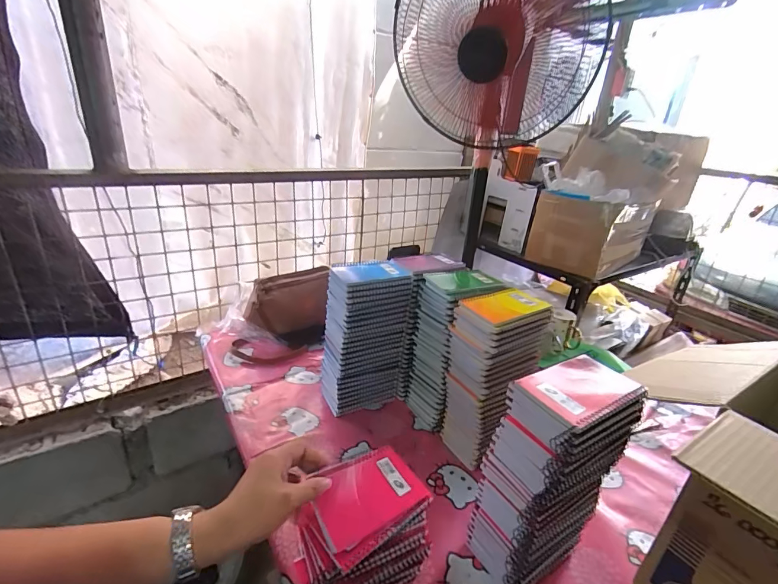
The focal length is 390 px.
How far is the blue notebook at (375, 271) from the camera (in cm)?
73.0
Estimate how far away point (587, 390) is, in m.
0.439
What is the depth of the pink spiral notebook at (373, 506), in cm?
46.0
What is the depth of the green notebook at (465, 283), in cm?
72.8
